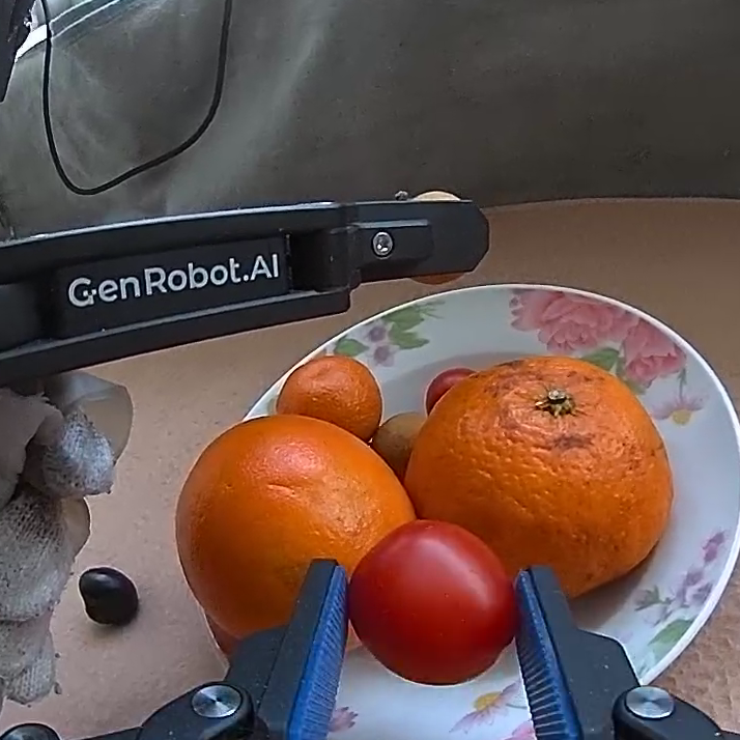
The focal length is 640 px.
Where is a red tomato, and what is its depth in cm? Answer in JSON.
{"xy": [433, 616], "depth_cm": 11.0}
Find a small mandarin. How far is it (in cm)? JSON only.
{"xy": [330, 398], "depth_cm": 21.5}
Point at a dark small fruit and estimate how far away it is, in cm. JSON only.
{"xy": [107, 595], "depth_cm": 22.2}
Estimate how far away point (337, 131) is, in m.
0.296
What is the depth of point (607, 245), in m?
0.287
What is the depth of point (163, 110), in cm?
32.9
